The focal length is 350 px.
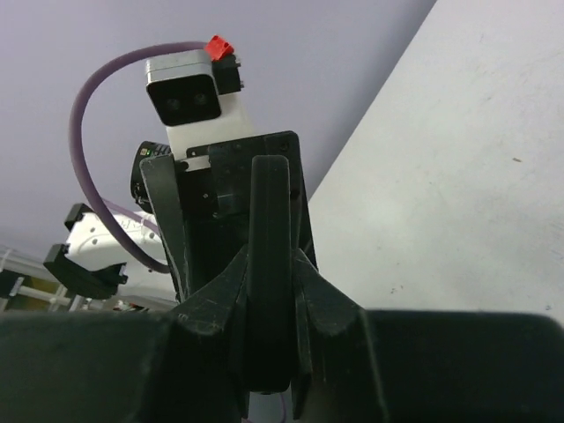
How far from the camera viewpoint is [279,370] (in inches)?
3.55

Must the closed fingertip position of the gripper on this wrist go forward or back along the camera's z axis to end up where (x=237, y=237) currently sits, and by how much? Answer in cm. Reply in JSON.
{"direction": "forward", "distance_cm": 9.4}

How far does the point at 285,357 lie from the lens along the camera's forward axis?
90 mm

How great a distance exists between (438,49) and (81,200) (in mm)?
778

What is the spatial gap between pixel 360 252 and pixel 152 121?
0.484 m

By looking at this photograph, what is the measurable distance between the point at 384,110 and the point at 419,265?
14.44 inches

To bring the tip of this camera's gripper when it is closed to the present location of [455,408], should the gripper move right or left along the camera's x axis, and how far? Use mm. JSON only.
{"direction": "right", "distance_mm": 18}

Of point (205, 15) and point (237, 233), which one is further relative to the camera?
point (205, 15)

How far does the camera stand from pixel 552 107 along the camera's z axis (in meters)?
0.416

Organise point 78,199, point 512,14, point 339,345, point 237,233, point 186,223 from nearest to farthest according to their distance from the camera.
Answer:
1. point 339,345
2. point 186,223
3. point 237,233
4. point 512,14
5. point 78,199

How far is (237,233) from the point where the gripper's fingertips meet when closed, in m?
0.098

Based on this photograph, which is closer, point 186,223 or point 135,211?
point 186,223

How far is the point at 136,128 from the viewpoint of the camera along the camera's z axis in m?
0.701

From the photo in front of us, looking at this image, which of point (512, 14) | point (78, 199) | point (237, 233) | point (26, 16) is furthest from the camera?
point (78, 199)

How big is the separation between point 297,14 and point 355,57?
6.30 inches

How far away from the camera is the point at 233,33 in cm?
68.3

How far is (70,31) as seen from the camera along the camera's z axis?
610 mm

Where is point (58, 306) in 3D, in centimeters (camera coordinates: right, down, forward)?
(-155.3, 67.2, 240.5)

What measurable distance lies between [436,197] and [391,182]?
110mm

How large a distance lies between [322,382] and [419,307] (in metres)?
0.457

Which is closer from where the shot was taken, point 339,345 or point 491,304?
point 339,345

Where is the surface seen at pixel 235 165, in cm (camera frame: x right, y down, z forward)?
(-3.0, -3.0, 23.5)

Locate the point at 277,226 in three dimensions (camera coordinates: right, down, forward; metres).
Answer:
(-0.001, 0.005, 0.105)

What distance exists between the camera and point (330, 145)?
83.9cm

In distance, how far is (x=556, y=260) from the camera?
0.349 meters

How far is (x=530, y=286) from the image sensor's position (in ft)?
1.182

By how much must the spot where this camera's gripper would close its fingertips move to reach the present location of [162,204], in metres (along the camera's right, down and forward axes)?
(-0.070, -0.022, 0.067)
